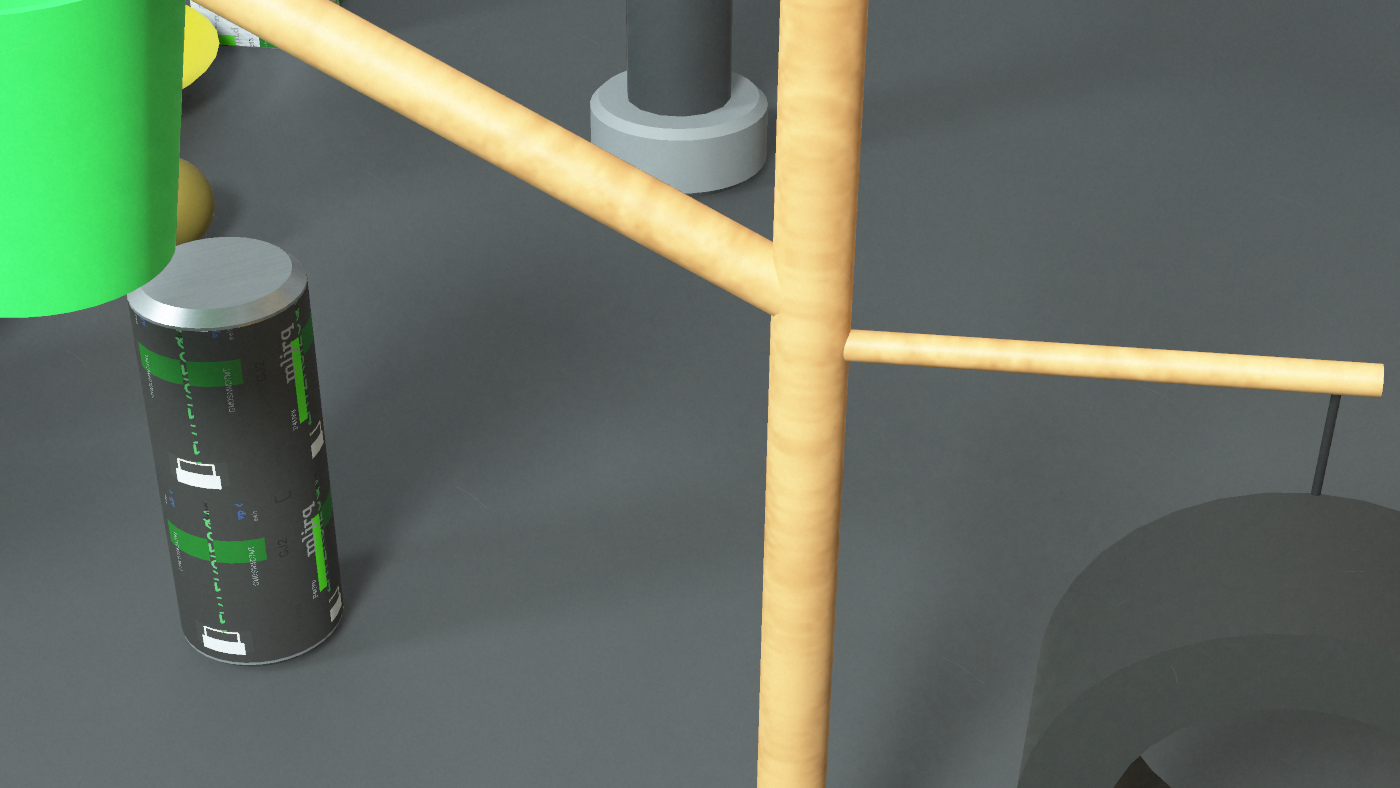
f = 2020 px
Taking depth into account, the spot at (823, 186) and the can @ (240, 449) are 27 cm apart.
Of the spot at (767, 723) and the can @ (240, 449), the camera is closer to the spot at (767, 723).
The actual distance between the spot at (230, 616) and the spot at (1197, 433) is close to 37 cm.
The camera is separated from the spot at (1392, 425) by 78 cm.
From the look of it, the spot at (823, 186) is 40 cm from the camera.
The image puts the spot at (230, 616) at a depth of 64 cm.
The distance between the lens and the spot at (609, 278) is 88 cm.
